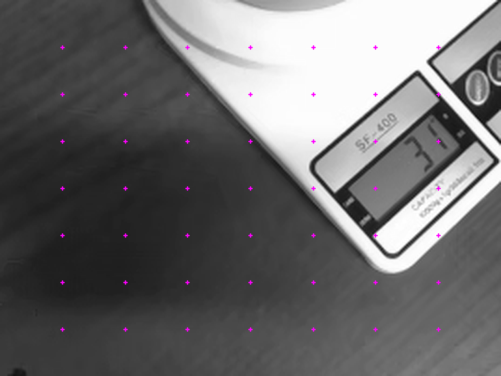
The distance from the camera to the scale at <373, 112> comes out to 264 millimetres.
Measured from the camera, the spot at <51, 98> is 304 millimetres away.
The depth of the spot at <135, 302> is 275 millimetres.
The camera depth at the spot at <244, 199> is 282 millimetres.
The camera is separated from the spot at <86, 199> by 290 millimetres.
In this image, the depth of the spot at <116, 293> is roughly 277 millimetres.
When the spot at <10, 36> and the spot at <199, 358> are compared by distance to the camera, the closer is the spot at <199, 358>.
